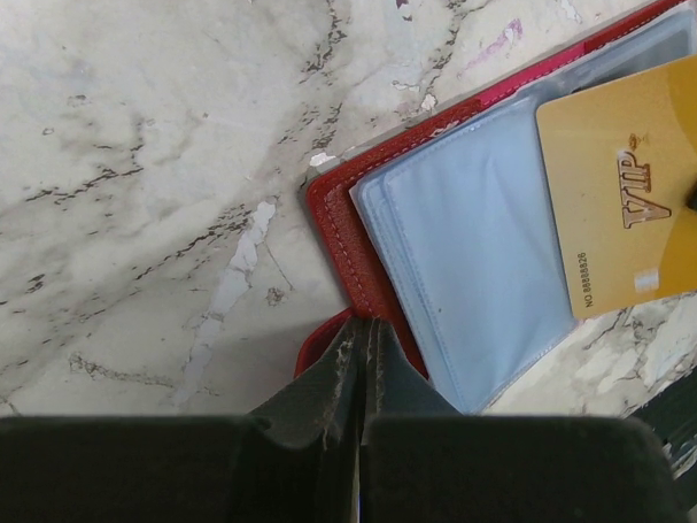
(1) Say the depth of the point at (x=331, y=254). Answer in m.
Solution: approx. 0.141 m
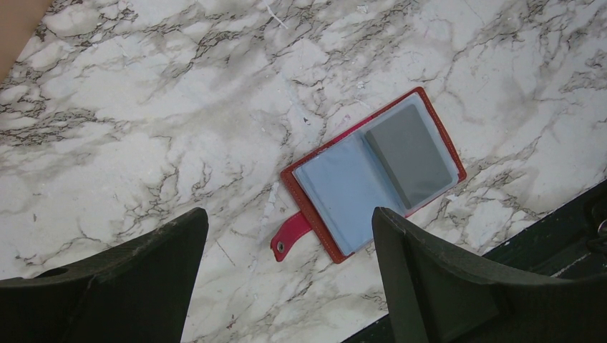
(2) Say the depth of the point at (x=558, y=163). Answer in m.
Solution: approx. 0.328 m
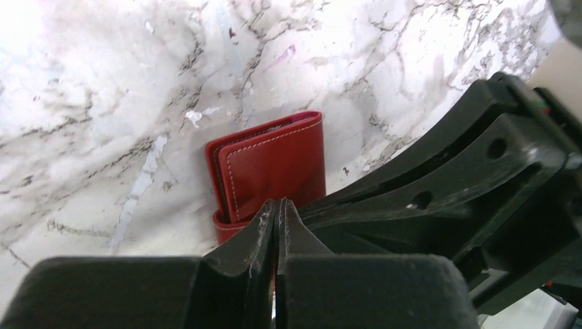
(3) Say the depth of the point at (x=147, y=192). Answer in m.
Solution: approx. 0.148 m
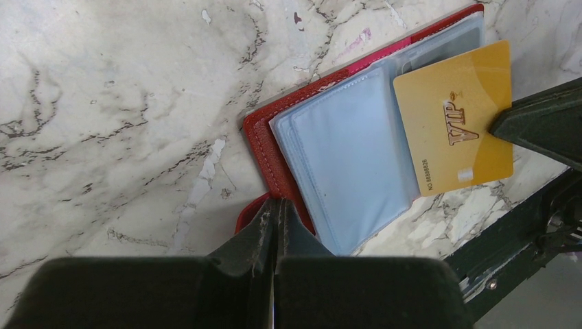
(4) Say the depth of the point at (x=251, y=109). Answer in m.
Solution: approx. 0.132 m
